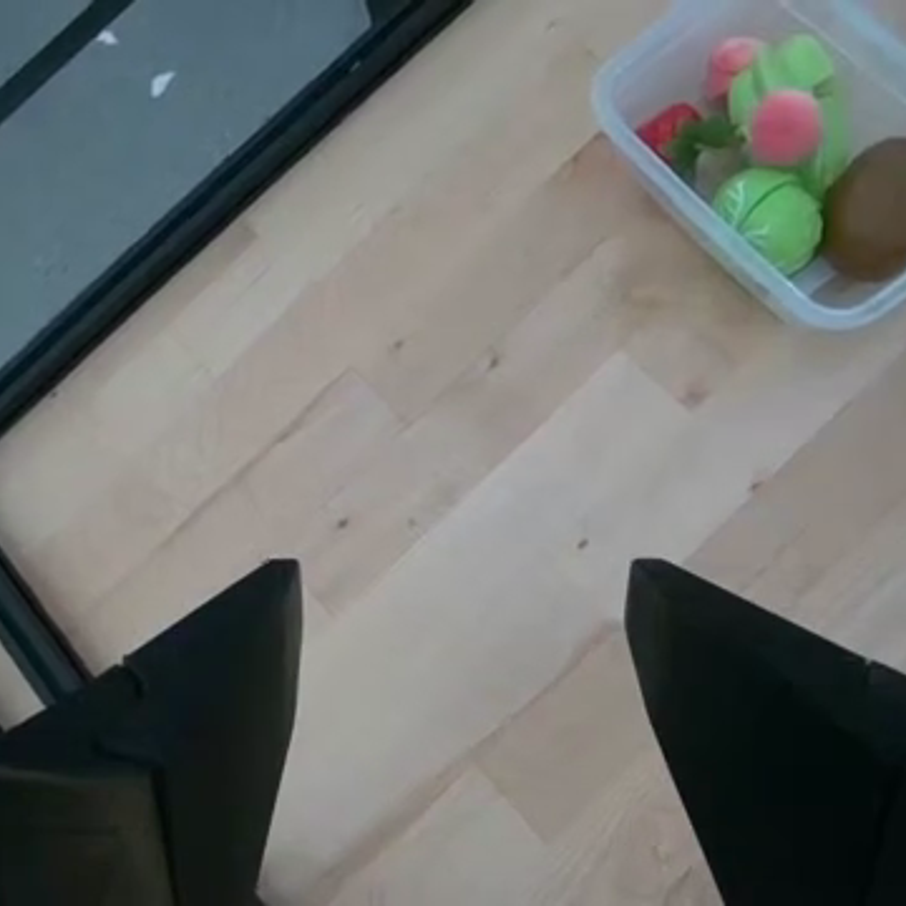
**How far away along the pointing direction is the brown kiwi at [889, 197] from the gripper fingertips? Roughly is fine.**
27 centimeters

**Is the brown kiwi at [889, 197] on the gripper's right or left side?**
right

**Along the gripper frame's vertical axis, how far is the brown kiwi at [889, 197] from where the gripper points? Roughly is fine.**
up 4 centimeters

